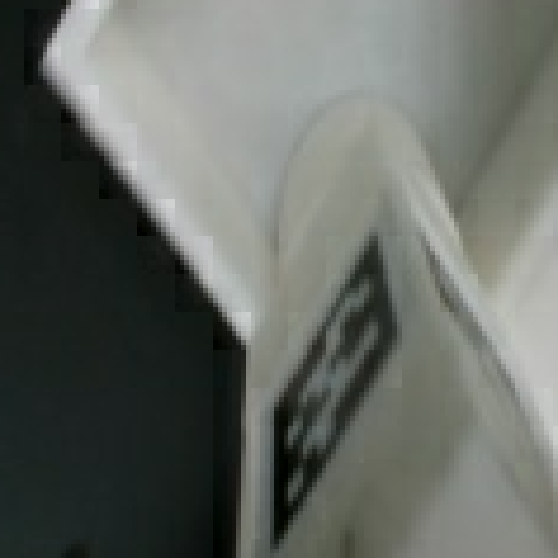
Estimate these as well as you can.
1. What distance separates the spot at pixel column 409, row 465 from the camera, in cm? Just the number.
7.0
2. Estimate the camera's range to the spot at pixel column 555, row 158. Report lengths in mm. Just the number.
125
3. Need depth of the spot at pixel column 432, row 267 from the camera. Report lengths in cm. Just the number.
9.0
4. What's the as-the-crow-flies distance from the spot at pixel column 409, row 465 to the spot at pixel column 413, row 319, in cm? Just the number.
1.4
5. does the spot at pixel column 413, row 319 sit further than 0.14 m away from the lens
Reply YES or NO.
NO
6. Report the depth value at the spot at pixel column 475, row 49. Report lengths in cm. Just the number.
14.3
